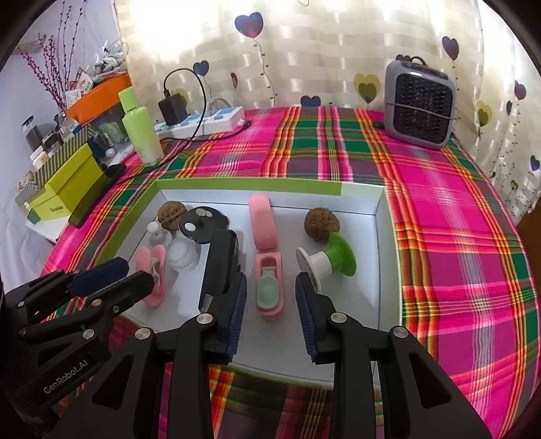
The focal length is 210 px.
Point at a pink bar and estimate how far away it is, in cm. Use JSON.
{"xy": [262, 221], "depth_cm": 16.2}
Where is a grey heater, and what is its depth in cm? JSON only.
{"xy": [421, 105], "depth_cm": 19.8}
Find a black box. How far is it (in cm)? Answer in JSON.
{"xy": [221, 263], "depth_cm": 13.7}
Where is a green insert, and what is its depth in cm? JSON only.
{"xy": [269, 287], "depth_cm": 12.6}
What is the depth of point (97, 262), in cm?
14.5
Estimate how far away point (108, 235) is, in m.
0.224
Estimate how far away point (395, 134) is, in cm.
25.6
